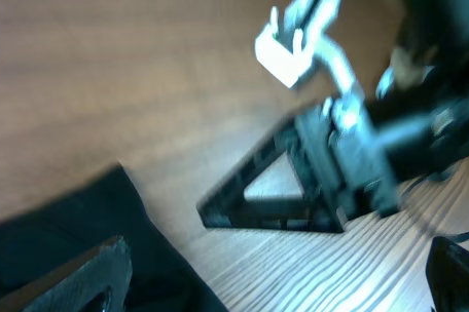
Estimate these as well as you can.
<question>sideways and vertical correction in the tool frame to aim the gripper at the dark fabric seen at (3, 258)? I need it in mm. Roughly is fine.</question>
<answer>left 180mm; down 94mm</answer>
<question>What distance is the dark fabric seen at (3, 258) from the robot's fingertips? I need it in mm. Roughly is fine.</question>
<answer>221mm</answer>
